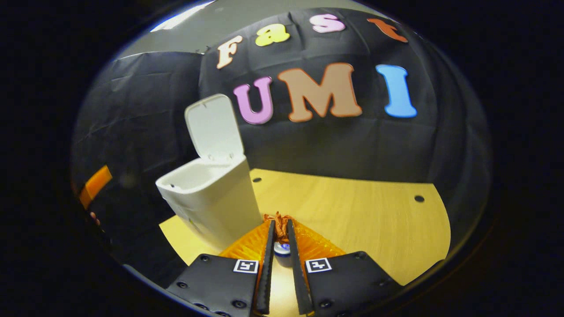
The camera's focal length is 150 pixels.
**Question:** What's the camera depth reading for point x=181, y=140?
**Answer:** Roughly 85.0 cm

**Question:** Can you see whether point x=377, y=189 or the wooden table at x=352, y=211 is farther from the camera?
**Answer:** Point x=377, y=189

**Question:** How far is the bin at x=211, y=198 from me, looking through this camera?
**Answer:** Roughly 21.8 cm

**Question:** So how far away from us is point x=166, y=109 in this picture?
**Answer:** Roughly 69.8 cm

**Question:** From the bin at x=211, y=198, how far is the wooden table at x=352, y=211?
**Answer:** Roughly 44.8 cm

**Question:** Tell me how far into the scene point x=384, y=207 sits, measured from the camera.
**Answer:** Roughly 41.7 cm

